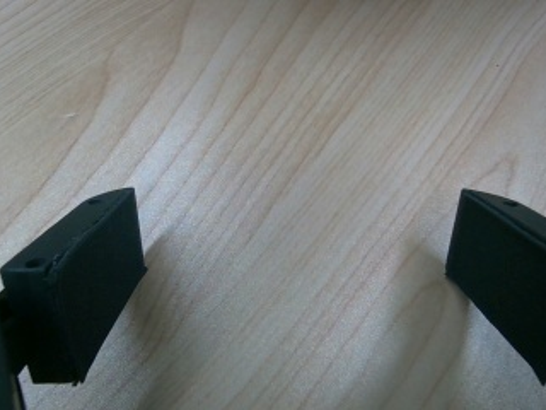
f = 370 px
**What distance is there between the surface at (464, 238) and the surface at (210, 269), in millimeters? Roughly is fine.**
63

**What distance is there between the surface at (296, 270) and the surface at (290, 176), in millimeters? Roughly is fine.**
29

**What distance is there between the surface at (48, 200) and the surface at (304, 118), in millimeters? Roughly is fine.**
83

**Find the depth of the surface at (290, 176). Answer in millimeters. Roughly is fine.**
113

